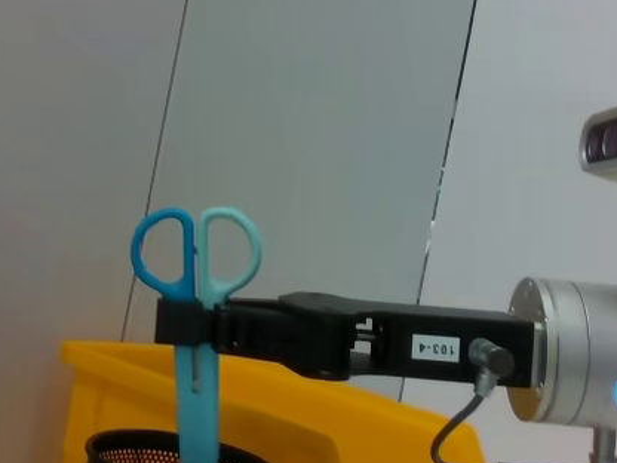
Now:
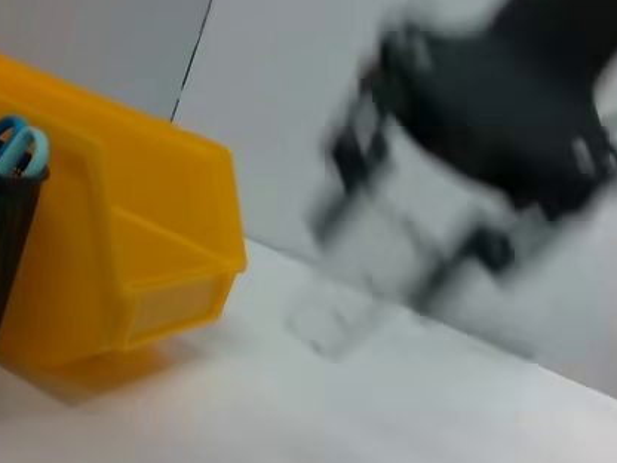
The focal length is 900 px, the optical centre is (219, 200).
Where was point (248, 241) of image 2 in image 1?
out of view
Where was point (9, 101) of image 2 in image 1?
[237, 400]
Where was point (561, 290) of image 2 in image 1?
out of view
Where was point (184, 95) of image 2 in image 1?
hidden
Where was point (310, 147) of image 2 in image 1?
hidden
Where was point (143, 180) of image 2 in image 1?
out of view
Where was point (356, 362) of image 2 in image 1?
out of view
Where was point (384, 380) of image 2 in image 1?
out of view
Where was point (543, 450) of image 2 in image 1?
out of view
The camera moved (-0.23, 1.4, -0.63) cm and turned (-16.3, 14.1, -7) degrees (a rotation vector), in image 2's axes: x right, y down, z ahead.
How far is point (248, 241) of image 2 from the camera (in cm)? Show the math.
Same point in image 1: out of view, so can't triangulate
Depth ~ 88.3 cm
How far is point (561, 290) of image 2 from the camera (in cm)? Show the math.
Same point in image 1: out of view, so can't triangulate
Depth ~ 79.3 cm
